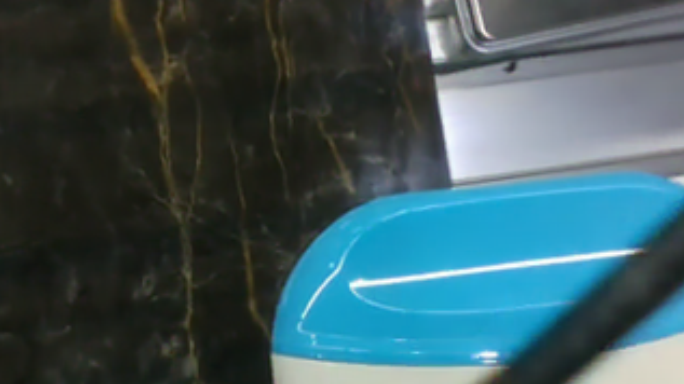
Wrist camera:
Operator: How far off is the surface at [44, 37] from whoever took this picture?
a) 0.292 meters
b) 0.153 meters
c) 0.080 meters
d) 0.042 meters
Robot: a)
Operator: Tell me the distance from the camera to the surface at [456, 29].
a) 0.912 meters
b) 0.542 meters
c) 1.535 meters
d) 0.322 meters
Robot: d)
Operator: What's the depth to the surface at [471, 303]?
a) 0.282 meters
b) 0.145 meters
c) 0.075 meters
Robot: a)
